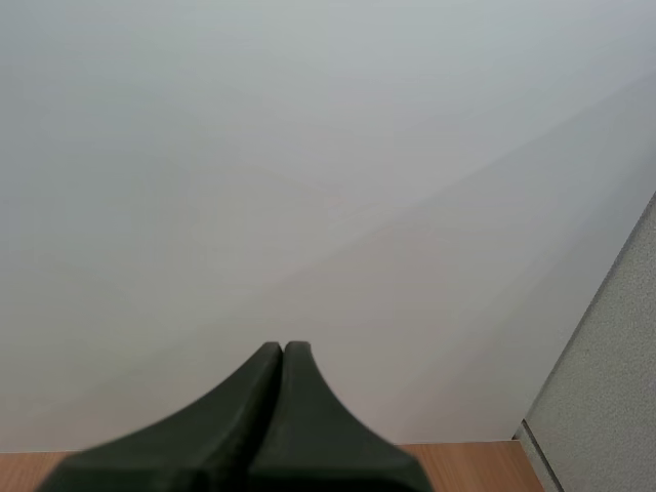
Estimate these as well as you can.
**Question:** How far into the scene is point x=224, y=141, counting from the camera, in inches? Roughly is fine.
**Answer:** Somewhere near 14 inches.

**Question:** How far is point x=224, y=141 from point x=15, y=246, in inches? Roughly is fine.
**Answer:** About 10 inches.

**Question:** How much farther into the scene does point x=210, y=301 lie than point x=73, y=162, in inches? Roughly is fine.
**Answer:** Point x=210, y=301 is 4 inches farther back.

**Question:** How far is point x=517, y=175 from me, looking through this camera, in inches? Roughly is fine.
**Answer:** Roughly 16 inches from the viewpoint.

